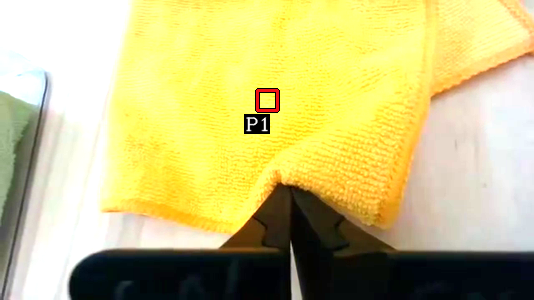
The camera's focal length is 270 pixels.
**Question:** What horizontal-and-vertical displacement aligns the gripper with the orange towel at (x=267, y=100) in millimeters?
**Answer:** left by 11 mm and up by 34 mm

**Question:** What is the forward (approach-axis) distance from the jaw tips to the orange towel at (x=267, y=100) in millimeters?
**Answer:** 39 mm

